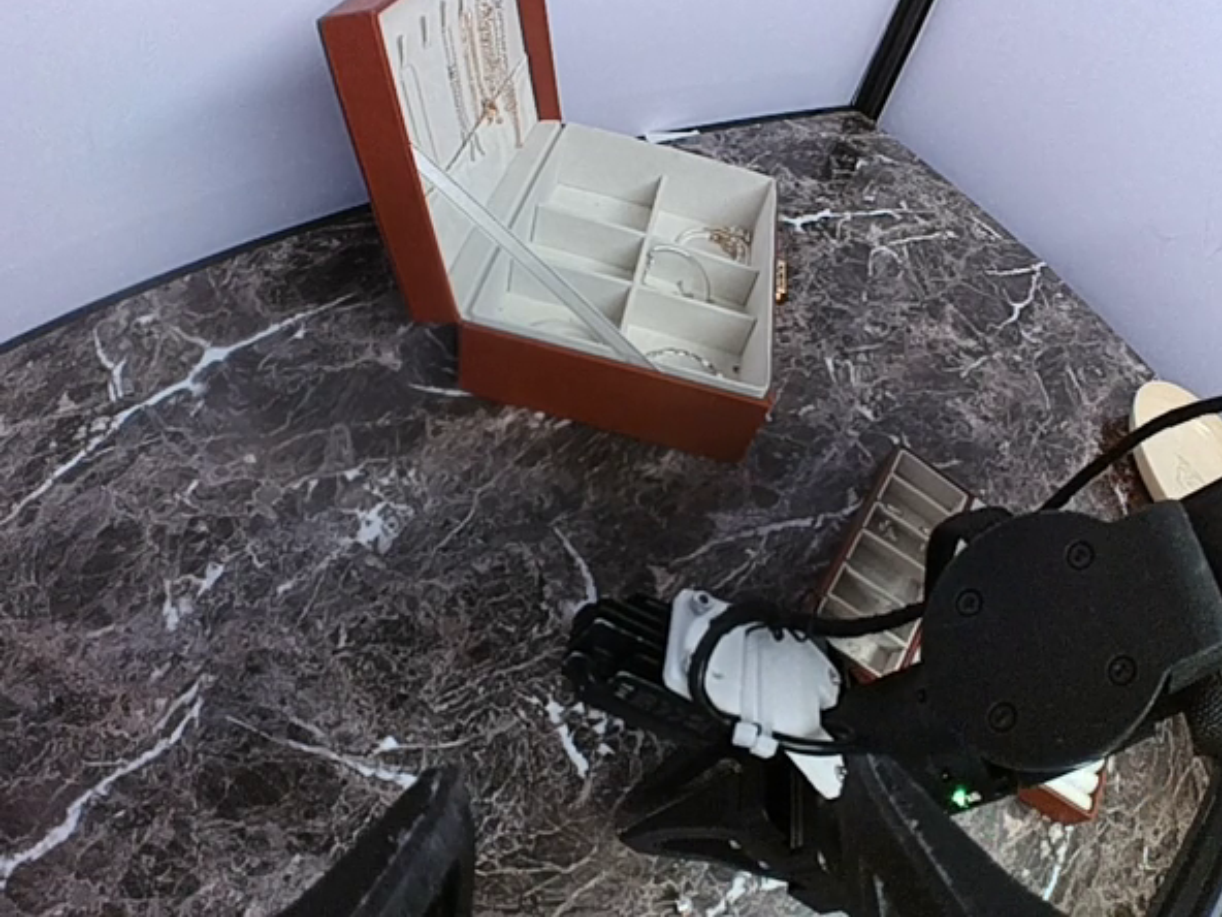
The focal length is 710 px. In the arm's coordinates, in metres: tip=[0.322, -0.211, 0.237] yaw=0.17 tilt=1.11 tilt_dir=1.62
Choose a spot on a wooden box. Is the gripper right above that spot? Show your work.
Wooden box: at (469, 147)
Spot straight below the gripper: (534, 869)
Offset right in the image ≈ -0.078 m
Offset up in the image ≈ 0.351 m
Image right, in the arm's axes = (cos(yaw), sin(yaw)) = (cos(0.17), sin(0.17)) = (0.986, 0.169)
Image up, in the arm's axes = (-sin(yaw), cos(yaw)) = (-0.169, 0.986)
Move = offset right × image right + offset up × image up = -0.078 × (0.986, 0.169) + 0.351 × (-0.169, 0.986) = (-0.136, 0.333) m
New position = tip + move = (0.322, -0.211) + (-0.136, 0.333) = (0.186, 0.122) m
Length of the move = √((-0.136)² + 0.333²) = 0.360 m
Lined up (within 0.02 m)? 0.360 ≥ 0.02, so no
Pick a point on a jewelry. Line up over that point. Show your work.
Jewelry: at (653, 250)
Spot straight below the gripper: (534, 869)
Offset right in the image ≈ 0.049 m
Offset up in the image ≈ 0.375 m
Image right, in the arm's axes = (cos(yaw), sin(yaw)) = (cos(0.17), sin(0.17)) = (0.986, 0.169)
Image up, in the arm's axes = (-sin(yaw), cos(yaw)) = (-0.169, 0.986)
Move = offset right × image right + offset up × image up = 0.049 × (0.986, 0.169) + 0.375 × (-0.169, 0.986) = (-0.015, 0.378) m
New position = tip + move = (0.322, -0.211) + (-0.015, 0.378) = (0.307, 0.167) m
Length of the move = √((-0.015)² + 0.378²) = 0.378 m
Lined up before moving (within 0.02 m)? 0.378 ≥ 0.02, so no
